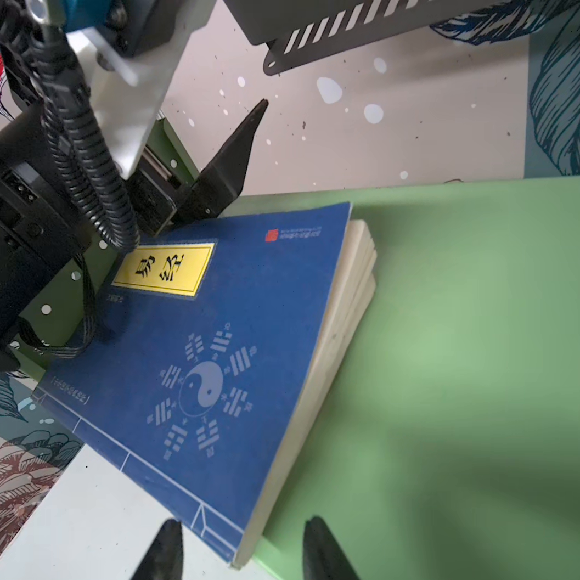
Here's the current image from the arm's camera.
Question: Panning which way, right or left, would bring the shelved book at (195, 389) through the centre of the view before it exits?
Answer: Left.

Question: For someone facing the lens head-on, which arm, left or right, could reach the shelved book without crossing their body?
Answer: Right.

